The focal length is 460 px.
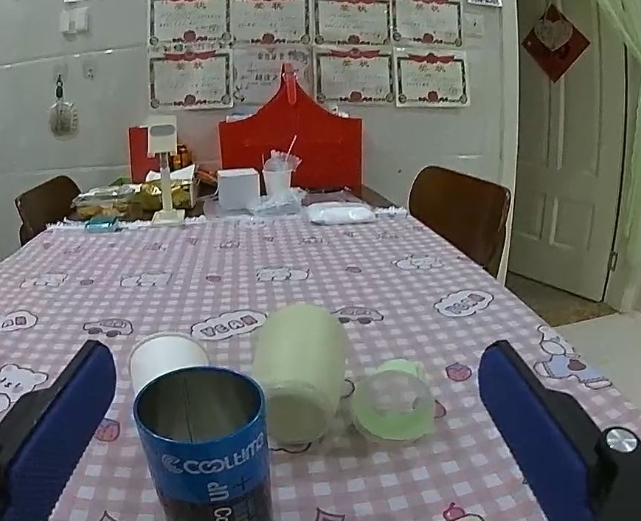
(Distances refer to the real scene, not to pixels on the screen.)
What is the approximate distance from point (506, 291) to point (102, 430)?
52.3cm

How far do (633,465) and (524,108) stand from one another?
2.593 meters

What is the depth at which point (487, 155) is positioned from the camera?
1574mm

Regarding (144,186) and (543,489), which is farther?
(144,186)

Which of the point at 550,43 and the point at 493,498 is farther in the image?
the point at 550,43

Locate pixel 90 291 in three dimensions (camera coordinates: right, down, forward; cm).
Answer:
(-33.1, 5.0, 60.2)

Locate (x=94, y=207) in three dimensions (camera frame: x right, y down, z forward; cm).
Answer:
(-54.9, -12.1, 101.3)

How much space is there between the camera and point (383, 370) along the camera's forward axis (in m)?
0.337

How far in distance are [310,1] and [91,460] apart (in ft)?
4.652

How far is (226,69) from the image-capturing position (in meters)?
1.338

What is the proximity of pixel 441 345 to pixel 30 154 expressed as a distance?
1.467m

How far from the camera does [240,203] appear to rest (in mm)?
1078

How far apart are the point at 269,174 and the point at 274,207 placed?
121 millimetres

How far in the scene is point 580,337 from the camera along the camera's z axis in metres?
1.845

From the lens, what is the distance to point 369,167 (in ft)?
4.977

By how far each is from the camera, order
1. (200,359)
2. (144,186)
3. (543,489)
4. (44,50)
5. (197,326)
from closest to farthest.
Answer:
1. (543,489)
2. (200,359)
3. (197,326)
4. (144,186)
5. (44,50)

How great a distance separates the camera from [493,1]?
1385 mm

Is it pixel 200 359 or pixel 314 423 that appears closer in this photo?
pixel 314 423

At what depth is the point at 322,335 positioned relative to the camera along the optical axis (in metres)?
0.366

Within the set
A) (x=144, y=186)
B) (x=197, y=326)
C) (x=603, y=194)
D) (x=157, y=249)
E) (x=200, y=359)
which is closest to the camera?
(x=200, y=359)

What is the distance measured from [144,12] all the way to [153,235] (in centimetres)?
85.9

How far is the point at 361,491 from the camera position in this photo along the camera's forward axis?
29.0 cm

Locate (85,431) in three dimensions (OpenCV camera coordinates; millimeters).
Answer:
(-53, 41, 91)
